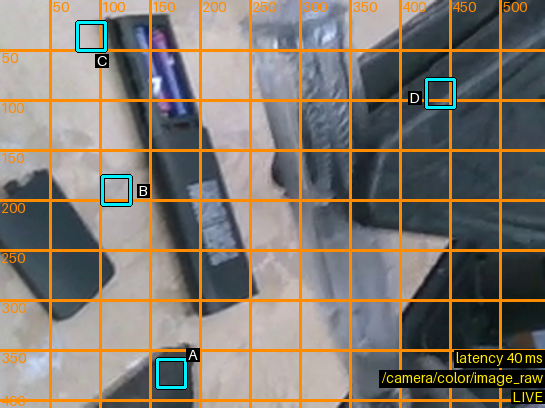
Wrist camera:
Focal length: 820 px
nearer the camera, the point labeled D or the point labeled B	The point labeled D.
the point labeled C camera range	39.7 cm.
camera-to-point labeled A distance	12.7 cm.
